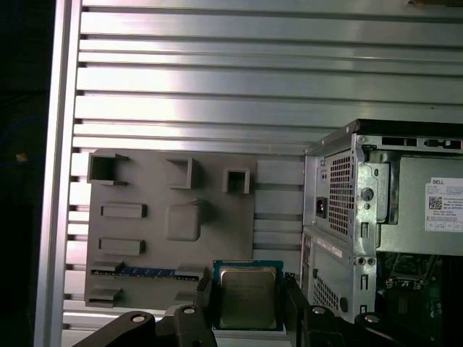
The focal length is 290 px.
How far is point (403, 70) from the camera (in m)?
0.389
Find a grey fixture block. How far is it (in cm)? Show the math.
Location: (110, 210)
Opposite edges: (101, 209), (146, 211)
Span in pixels = √((146 − 101)² + (211 − 209)²) = 45 px
Actual span ≈ 5.8 cm
Depth = focal length × actual span ÷ span in pixels = 290 × 5.8 ÷ 45 = 37.4 cm
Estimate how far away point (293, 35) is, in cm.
39.3
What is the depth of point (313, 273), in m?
0.309
